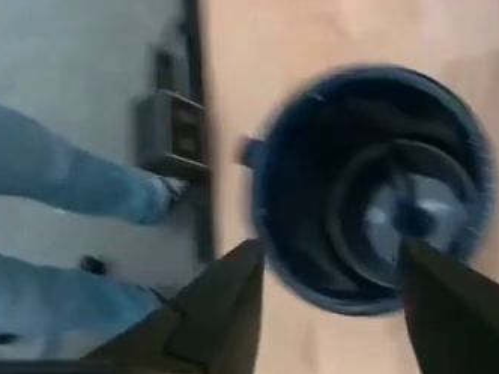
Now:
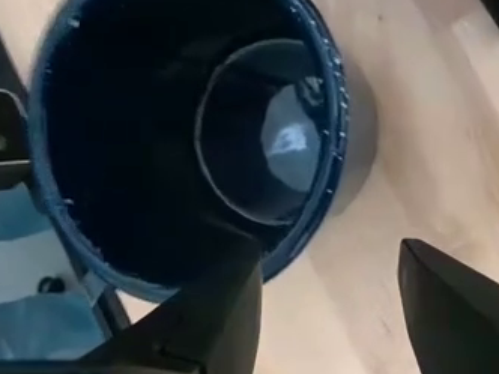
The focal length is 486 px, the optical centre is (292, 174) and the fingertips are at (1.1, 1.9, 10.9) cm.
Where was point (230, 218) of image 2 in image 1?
[336, 262]
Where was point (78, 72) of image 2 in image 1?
[304, 129]
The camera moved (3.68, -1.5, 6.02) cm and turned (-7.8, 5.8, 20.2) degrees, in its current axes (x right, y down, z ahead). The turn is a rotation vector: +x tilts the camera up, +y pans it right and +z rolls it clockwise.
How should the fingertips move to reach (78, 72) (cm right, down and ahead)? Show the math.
In image 1: (304, 129)
Lens distortion: small
With the camera's turn undone = (304, 129) rotated by (7.8, -5.8, -20.2) degrees = (227, 69)
Parallax in x = 227 - 78 = 149 px
Pixels from centre = 227 - 292 = -65 px
Depth = (focal length · move right - pixels from centre · move ahead) / parallax = (486 · 3.68 - (-65) · 6.02) / 149 = (1788.48 - (-391.3)) / 149 = 2179.78 / 149 = 14.6 cm
Right of the camera = (x - centre x) · depth / focal length = (78 - 292) · 14.6 / 486 = -6.4 cm
Down from the camera = (y - centre y) · depth / focal length = (72 - 174) · 14.6 / 486 = -3.1 cm
From the fingertips = (right, down, depth) - fingertips = (-6.4, -3.1, 14.6) - (1.1, 1.9, 10.9) = (-7.5, -5.0, 3.7) cm
Would closing now pinch that exact spot? no
